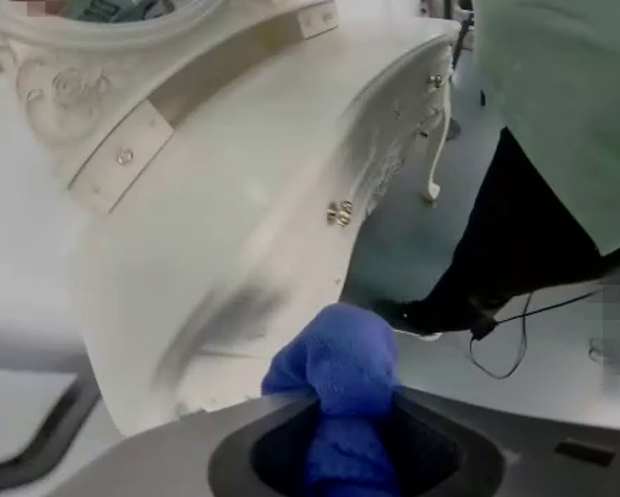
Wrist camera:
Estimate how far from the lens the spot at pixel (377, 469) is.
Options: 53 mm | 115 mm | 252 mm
53 mm
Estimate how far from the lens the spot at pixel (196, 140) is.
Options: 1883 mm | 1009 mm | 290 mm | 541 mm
290 mm
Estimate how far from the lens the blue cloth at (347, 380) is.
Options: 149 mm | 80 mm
80 mm
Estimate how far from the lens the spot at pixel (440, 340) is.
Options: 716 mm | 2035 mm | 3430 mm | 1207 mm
716 mm
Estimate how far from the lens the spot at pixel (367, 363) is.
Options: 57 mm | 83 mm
83 mm
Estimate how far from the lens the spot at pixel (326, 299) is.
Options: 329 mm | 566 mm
329 mm
